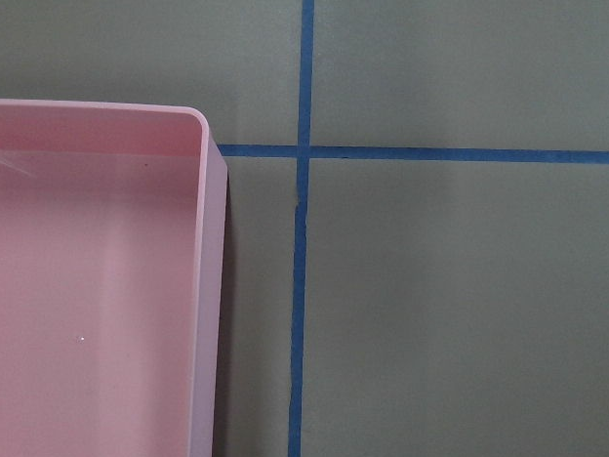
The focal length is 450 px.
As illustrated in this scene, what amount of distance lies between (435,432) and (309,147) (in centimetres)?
25.4

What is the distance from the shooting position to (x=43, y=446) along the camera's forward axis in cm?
37.1

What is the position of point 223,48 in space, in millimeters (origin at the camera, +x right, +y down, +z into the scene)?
(-69, -155, 388)

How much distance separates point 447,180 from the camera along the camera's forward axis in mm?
376

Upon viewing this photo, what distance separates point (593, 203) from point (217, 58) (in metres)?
0.339

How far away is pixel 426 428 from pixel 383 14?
347 mm

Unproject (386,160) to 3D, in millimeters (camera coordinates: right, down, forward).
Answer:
(69, -57, 379)

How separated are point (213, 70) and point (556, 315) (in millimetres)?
352

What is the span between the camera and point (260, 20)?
38.8 centimetres

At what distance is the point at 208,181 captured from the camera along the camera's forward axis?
285 millimetres

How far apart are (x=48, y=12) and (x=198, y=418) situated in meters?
0.365

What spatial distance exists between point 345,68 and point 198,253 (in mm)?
212

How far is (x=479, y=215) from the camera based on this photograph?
1.227 feet

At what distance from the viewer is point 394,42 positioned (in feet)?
1.259

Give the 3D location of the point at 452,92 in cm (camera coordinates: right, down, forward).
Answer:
(12.5, -11.5, 38.0)

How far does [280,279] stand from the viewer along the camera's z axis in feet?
1.231

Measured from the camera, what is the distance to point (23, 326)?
14.85 inches

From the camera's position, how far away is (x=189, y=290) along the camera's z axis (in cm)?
37.5
